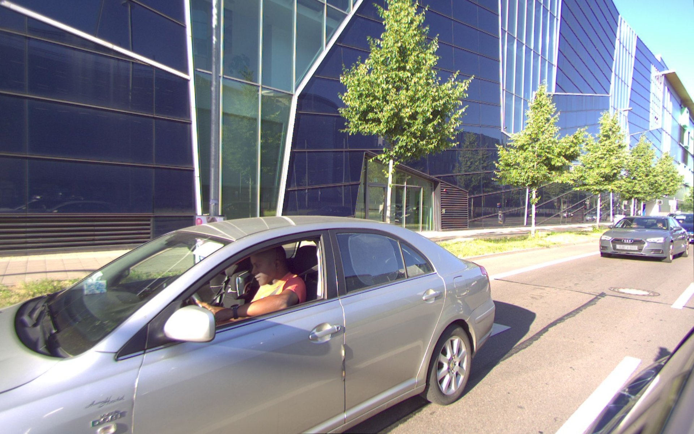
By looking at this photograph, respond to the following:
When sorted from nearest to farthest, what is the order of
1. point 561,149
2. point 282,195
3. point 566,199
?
point 282,195 < point 561,149 < point 566,199

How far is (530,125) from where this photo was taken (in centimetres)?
1726

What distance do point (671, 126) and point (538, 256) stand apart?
72673 millimetres

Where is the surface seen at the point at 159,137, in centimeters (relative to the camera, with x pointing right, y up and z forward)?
(-524, 207, 1029)

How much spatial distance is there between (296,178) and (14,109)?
7.80 m

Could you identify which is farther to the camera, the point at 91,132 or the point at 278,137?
the point at 278,137

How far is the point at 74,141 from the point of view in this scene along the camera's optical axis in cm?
903

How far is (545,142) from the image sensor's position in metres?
15.7

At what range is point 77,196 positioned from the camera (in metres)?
9.07

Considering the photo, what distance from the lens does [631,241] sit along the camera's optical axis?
11.0 metres

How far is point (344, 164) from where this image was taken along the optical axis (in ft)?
48.3

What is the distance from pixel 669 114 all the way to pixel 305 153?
73.8 m

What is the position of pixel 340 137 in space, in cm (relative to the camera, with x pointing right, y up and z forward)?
(-8, 295, 1457)

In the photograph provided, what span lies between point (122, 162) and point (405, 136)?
24.8 feet

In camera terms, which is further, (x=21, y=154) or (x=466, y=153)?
(x=466, y=153)

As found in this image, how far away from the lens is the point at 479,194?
21.7 m

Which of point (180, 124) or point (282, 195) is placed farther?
point (282, 195)

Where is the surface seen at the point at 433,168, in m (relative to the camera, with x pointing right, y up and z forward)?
(4.72, 2.20, 18.63)

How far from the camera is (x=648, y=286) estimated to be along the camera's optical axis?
7051mm

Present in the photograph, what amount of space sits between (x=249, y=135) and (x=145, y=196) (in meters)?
6.88

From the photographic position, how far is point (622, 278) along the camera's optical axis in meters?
7.91

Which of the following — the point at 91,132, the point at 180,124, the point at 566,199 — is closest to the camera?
the point at 91,132

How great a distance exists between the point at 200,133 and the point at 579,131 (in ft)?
49.1
